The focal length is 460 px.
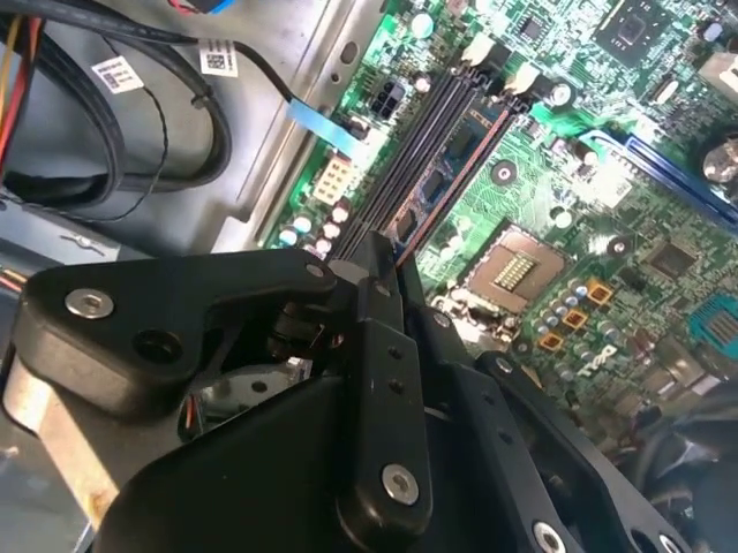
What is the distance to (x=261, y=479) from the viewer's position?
62 mm

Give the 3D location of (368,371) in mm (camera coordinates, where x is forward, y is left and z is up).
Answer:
(82, 0, -17)

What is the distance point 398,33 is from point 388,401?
156 millimetres

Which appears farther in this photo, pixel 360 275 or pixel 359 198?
pixel 359 198

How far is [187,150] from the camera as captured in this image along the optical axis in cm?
21.7

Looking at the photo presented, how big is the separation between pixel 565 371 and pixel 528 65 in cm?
17.2

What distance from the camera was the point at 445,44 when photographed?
181mm

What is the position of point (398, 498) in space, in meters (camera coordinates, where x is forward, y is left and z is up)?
(0.060, -0.004, -0.029)

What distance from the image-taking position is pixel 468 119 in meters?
0.191

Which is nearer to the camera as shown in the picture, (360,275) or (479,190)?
(360,275)

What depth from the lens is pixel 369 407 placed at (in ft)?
0.240

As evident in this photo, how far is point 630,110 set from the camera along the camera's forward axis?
7.68 inches

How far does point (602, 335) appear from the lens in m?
0.258

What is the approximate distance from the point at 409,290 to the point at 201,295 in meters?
0.067

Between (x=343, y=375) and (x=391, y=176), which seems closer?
(x=343, y=375)

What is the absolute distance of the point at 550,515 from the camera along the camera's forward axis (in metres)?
0.068

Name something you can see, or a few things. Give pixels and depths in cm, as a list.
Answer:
- square metal processor socket [513, 270]: 23.4 cm
- ram [456, 167]: 19.9 cm

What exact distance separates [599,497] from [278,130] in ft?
0.616
